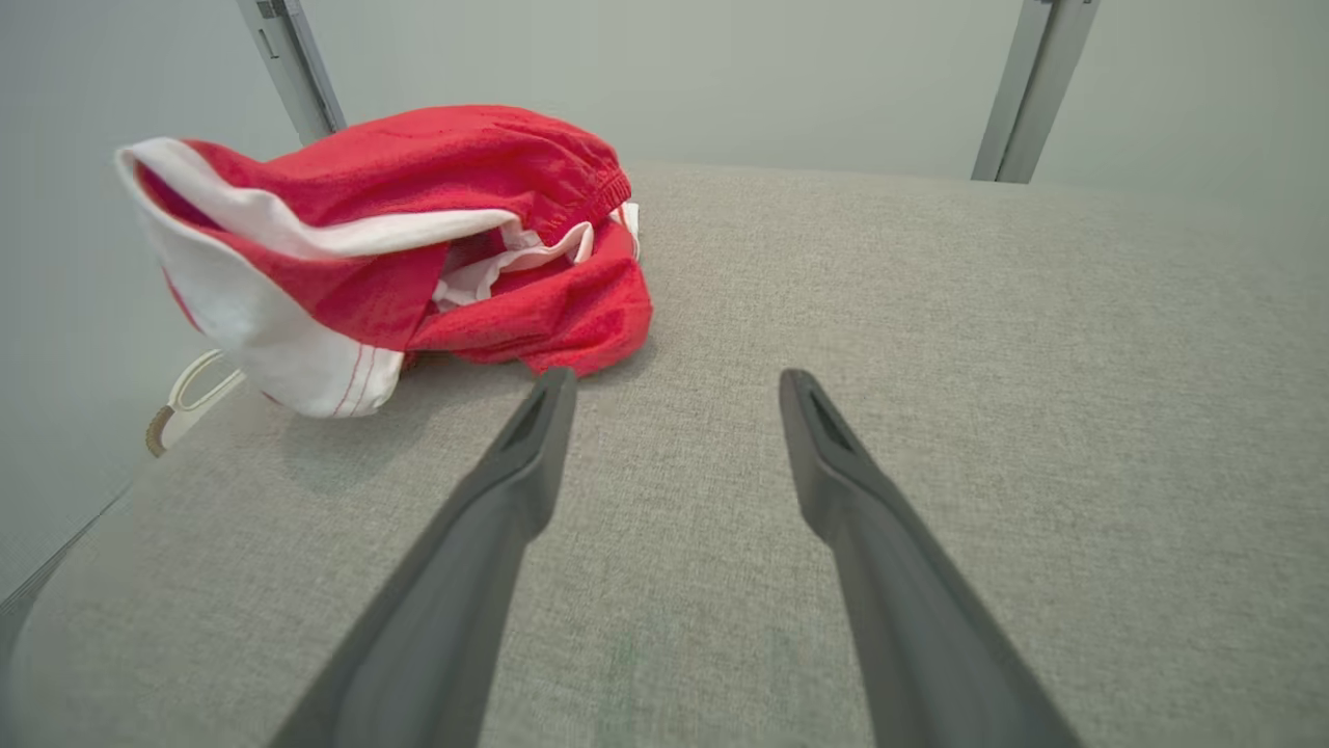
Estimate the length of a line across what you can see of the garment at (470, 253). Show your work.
True size: about 19.2 cm
Opposite edges: (170, 286), (634, 235)
Size in pixels = sqrt((634 - 170)^2 + (286 - 235)^2) = 467 px
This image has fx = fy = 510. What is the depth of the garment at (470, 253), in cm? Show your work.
Depth = focal length * true size / size in pixels = 510 * 19.2 / 467 = 21.0 cm
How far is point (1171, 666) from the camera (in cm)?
14.2
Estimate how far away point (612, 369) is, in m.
0.240
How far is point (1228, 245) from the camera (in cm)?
29.6
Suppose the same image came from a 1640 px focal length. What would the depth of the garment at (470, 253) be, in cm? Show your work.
Depth = focal length * true size / size in pixels = 1640 * 19.2 / 467 = 67.4 cm
